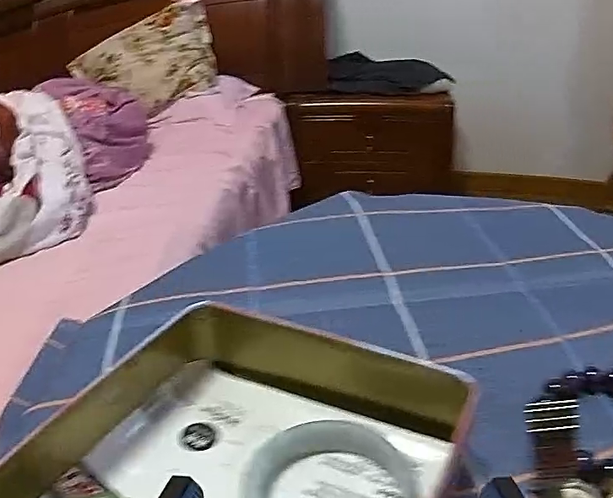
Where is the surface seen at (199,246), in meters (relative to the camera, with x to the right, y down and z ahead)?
(-0.173, -0.006, 0.837)

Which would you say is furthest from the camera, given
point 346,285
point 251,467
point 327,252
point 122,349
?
point 327,252

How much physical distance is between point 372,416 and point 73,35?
76.43 inches

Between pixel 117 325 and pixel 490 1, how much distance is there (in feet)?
6.328

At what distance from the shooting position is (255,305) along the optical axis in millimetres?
335

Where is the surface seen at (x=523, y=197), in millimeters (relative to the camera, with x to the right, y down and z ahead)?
(891, -239, 2031)

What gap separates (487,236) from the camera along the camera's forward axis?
1.331 ft

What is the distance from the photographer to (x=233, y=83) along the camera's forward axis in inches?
65.19

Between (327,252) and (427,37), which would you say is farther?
(427,37)

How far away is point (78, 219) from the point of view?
867mm

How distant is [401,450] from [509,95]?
6.535 feet

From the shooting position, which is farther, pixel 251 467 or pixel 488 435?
pixel 488 435

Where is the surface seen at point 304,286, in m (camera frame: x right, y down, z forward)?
(-0.001, 0.025, 0.350)

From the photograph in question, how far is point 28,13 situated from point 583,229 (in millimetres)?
2125

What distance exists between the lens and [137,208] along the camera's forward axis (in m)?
0.926

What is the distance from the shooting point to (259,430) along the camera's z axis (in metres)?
0.240

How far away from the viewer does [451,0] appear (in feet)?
5.802

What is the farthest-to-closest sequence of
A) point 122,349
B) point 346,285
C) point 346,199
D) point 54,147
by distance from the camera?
point 54,147, point 346,199, point 346,285, point 122,349

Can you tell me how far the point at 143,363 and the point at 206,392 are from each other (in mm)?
45

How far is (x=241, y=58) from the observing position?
1.696m

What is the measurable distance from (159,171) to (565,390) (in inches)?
39.93

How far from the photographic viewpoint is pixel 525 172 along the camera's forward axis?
2050 millimetres

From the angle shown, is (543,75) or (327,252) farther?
(543,75)
